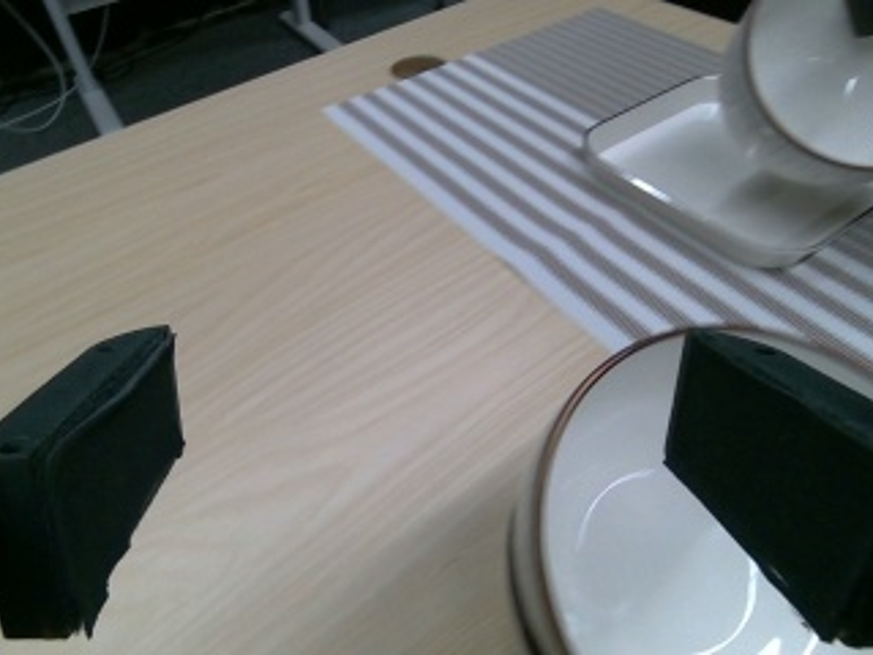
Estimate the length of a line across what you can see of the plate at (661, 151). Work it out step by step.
Physical size ~ 15.0 cm
Edge pixels: (612, 118), (846, 223)
Apparent size = sqrt((846 - 612)**2 + (223 - 118)**2) = 256 px
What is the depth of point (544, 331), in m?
0.303
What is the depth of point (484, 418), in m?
0.272
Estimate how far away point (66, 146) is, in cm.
172.3
